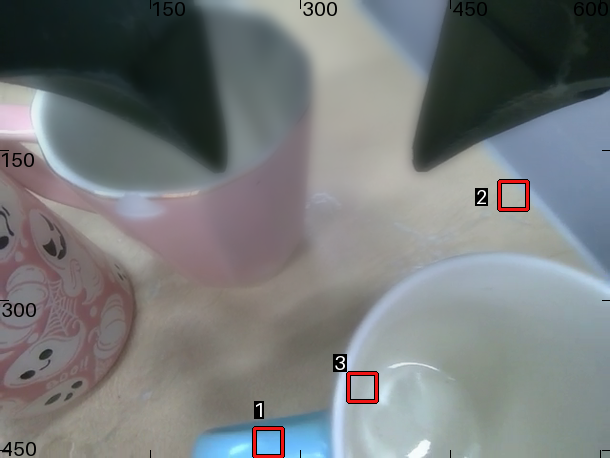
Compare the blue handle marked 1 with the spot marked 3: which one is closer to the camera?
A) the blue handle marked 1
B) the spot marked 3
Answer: A
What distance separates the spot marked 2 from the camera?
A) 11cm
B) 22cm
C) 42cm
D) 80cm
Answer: B
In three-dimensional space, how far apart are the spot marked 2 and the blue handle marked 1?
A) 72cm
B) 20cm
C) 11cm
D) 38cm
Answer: B
